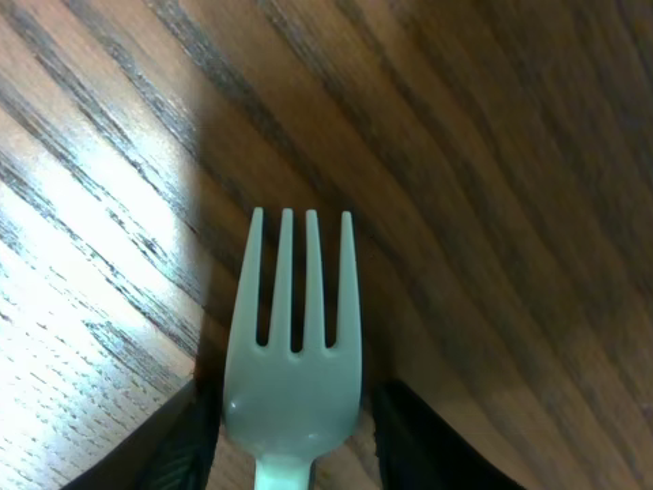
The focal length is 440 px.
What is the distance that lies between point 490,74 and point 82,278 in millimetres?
81

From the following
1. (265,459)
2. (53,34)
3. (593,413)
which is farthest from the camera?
(593,413)

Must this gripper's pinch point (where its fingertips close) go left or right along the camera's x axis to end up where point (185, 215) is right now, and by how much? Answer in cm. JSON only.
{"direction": "left", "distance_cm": 1.7}

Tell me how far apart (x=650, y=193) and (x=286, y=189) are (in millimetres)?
67

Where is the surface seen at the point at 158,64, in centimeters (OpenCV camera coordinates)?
(-2.6, -2.8, 6.7)

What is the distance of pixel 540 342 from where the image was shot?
0.099 m

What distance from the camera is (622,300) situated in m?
0.096

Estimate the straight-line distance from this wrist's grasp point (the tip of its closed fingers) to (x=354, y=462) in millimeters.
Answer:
29

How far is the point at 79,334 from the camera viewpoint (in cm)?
8.6

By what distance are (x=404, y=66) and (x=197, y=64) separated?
3.3 centimetres

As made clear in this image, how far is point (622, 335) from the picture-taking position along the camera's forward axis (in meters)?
0.100

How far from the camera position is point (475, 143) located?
78mm

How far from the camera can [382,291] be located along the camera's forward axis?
0.292 feet

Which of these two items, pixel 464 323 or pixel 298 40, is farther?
pixel 464 323

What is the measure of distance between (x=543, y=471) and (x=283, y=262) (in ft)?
0.302

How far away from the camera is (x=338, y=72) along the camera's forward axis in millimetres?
71

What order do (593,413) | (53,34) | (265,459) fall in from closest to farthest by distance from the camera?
(53,34) < (265,459) < (593,413)

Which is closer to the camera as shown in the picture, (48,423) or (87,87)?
(87,87)

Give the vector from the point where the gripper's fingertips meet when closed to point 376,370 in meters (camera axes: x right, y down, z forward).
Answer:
(0.019, -0.006, 0.003)

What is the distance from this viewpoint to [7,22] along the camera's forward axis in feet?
0.204

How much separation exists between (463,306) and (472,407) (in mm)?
29

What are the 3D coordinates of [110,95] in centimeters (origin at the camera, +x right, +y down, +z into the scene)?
(-3.5, -2.4, 6.8)

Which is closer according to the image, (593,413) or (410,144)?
(410,144)

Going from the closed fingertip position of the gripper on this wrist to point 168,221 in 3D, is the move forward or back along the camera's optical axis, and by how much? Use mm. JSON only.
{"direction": "back", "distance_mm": 17}

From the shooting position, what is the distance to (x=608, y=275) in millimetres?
93

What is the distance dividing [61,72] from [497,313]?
9.2 centimetres

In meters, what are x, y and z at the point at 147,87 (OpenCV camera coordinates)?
(-0.029, -0.025, 0.068)
